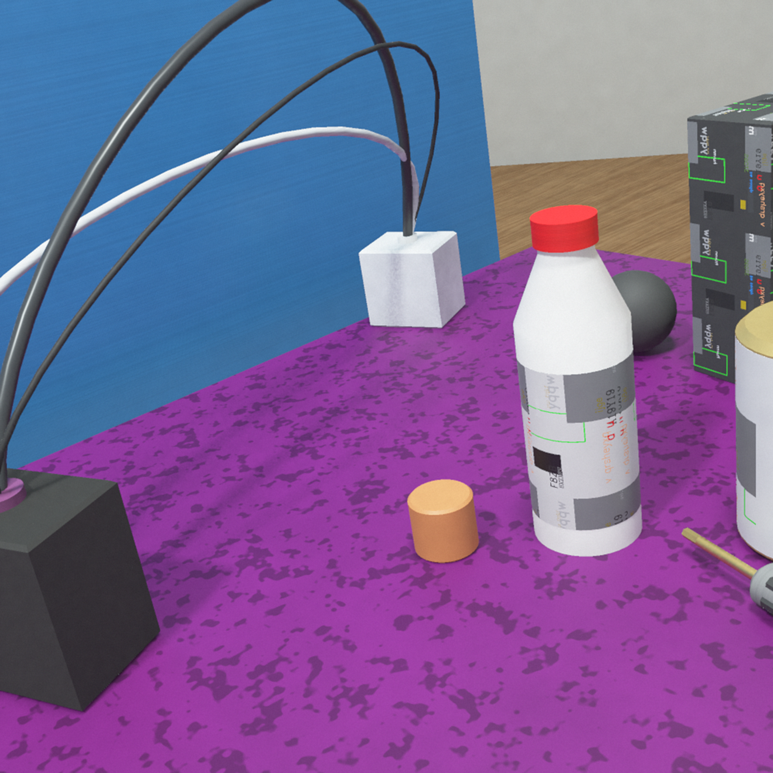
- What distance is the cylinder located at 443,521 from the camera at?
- Somewhere near 50.2 centimeters.
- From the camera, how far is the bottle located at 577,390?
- About 46.4 centimeters from the camera.
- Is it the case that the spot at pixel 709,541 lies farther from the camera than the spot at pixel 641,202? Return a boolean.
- false
